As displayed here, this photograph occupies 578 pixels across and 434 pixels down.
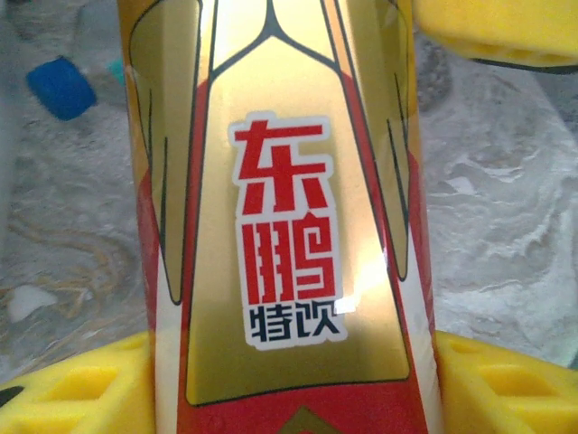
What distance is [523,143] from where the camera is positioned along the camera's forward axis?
0.415m

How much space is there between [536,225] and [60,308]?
1.440 feet

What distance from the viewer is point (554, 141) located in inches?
17.38

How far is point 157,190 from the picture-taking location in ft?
0.204

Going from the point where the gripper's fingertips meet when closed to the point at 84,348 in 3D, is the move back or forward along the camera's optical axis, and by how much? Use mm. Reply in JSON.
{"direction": "forward", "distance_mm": 106}

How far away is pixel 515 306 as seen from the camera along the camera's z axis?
33.5 centimetres

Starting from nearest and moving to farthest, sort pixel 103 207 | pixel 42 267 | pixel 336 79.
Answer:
pixel 336 79 < pixel 42 267 < pixel 103 207

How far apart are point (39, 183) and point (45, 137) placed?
0.031 metres

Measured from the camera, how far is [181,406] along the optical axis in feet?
0.200

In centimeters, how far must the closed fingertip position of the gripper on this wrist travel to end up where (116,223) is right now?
17.6

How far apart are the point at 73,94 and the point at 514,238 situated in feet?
1.307

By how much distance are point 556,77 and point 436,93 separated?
0.901ft

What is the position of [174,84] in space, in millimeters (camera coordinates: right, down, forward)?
(-20, -23, 60)

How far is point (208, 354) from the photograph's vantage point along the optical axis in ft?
0.196

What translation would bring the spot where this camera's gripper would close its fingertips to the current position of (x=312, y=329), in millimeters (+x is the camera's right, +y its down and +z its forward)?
(2, -16, -34)

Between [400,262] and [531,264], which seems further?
[531,264]

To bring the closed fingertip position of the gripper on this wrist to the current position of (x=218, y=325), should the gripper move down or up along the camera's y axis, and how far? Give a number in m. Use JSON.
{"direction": "up", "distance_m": 0.017}

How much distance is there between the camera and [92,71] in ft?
0.785

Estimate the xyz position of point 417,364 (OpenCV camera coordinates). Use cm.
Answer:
(2.3, 2.7, 6.4)

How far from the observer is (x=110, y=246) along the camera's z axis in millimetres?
219

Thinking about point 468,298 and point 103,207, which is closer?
point 103,207

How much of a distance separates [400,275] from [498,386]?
2.6 centimetres

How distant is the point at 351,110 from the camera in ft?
0.198

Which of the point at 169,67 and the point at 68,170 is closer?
the point at 169,67

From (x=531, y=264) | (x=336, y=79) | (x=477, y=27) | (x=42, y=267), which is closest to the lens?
(x=336, y=79)

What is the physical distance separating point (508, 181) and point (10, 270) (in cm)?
44.2

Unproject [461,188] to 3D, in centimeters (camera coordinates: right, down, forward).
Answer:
(16.8, -2.9, 35.2)
